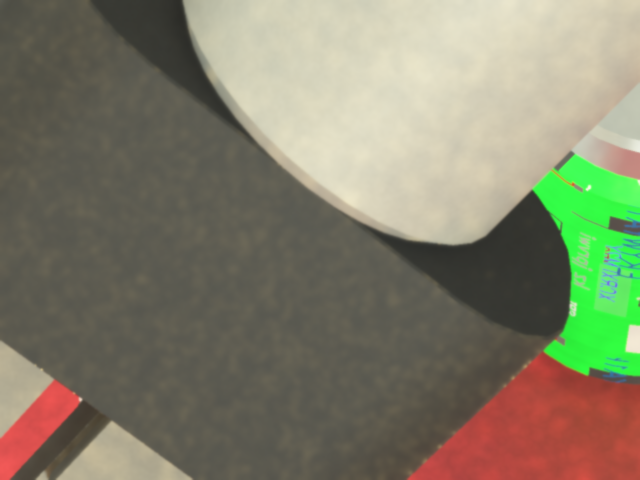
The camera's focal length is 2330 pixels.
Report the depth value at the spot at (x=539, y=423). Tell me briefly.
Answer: Its depth is about 0.657 m.
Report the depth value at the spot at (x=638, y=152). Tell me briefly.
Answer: Its depth is about 0.579 m.
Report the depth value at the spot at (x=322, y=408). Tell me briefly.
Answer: Its depth is about 0.315 m.
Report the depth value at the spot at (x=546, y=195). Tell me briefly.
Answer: Its depth is about 0.611 m.
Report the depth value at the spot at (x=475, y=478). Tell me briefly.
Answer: Its depth is about 0.647 m.
